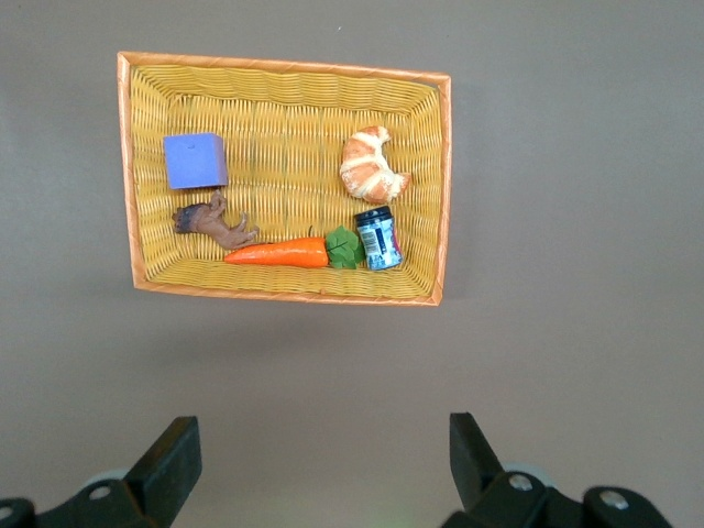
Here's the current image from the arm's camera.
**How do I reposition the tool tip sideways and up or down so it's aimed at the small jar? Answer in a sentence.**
Lining up the fingers on the small jar means moving them 41 mm right and 67 mm up.

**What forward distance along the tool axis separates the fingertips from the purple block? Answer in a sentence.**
Measured along the approach axis, the fingertips are short of the purple block by 366 mm.

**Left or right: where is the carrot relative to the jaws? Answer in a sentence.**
From the hand's current position, the carrot is to the left.

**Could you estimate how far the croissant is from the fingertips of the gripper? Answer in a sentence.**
From the fingertips, the distance to the croissant comes to 409 mm.

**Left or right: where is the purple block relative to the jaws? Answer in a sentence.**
Aligning the TCP with the purple block requires a shift to the left.

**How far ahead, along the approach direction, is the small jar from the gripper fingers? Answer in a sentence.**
The forward offset of the small jar from the gripper's fingertips along the tool axis is 392 mm.

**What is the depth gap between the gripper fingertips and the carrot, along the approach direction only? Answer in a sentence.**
Counting only the direction the gripper points, the carrot is ahead of the jaw tips by 403 mm.

